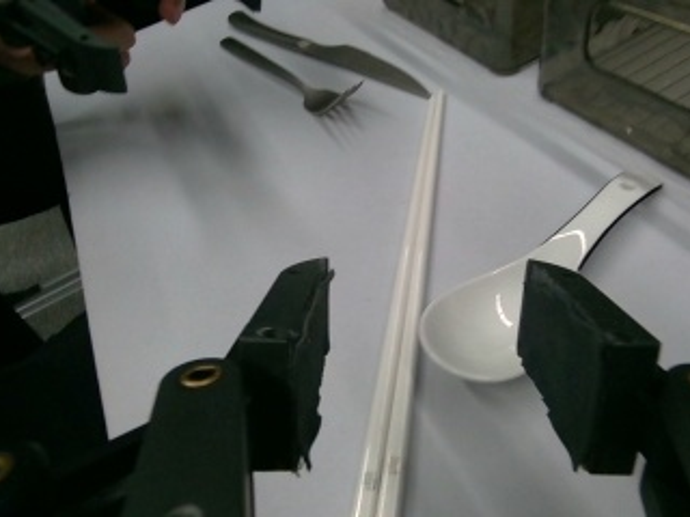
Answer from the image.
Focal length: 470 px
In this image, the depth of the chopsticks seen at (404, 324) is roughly 7 inches.
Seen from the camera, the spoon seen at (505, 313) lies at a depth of 7 inches.
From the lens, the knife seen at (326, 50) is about 13 inches away.
